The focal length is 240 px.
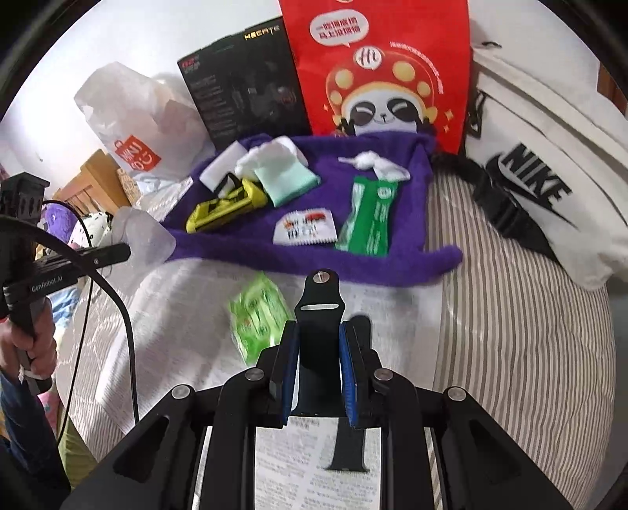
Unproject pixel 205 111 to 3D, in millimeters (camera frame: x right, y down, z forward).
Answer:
(-208, -284, 341)

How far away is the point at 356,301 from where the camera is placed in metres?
0.22

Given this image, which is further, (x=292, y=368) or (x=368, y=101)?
(x=368, y=101)

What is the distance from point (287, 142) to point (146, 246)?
240 millimetres

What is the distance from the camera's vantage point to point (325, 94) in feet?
0.91

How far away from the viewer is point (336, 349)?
0.388ft

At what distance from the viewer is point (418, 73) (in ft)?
0.68

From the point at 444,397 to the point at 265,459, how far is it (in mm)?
164

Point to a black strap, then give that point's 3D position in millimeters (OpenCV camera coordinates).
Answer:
(320,310), at (1, 23, 129)

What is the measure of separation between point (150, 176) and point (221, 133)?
7.42 inches

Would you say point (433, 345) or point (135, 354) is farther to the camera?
point (135, 354)

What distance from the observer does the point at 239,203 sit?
0.27 meters

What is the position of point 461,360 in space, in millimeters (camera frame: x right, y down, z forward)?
(119, 78, 166)

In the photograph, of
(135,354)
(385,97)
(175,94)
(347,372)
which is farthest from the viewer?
(175,94)

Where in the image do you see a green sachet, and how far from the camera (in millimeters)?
[371, 219], 252 millimeters

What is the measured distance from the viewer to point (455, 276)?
21.0 cm

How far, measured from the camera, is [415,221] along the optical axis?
212 mm

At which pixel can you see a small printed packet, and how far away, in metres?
(306, 227), 0.251 metres

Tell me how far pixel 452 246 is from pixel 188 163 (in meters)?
0.48

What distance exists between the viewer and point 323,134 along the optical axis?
33.6 centimetres
